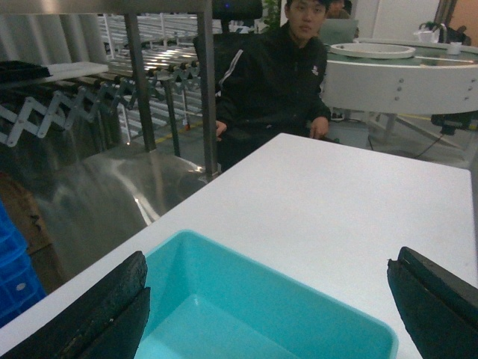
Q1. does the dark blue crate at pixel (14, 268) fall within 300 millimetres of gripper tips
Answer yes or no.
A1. No.

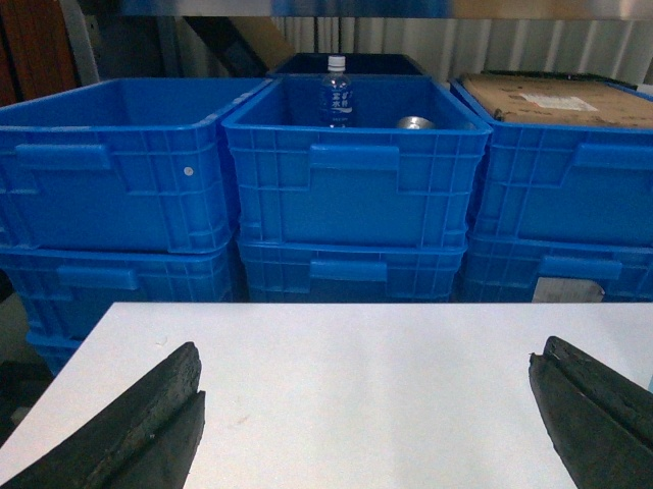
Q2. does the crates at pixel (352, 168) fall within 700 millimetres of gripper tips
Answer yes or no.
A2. Yes.

